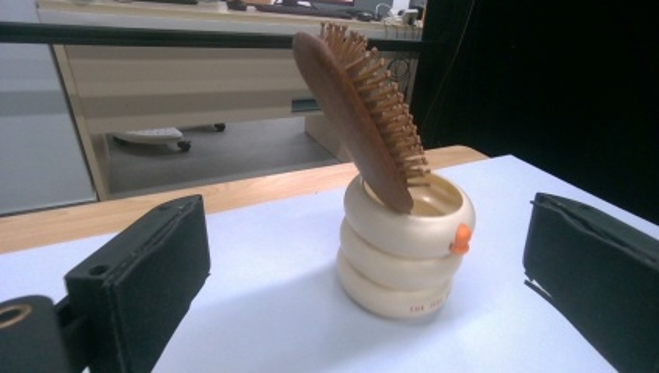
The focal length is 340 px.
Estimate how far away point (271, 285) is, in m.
0.292
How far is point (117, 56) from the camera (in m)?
1.111
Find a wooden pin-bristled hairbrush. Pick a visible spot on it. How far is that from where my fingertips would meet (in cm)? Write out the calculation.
Where the fingertips would meet: pixel (361, 205), depth ≈ 11.2 cm
Wooden pin-bristled hairbrush: pixel (347, 75), depth ≈ 16.6 cm
Ahead = object depth - fingertip depth = 16.6 - 11.2 = 5.4 cm
Right of the fingertips ≈ -0.2 cm
Down from the fingertips ≈ -6.1 cm
Total distance = √(ahead² + right² + down²) = √(5.4² + (-0.2)² + (-6.1)²) = 8.1 cm
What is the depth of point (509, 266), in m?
0.346
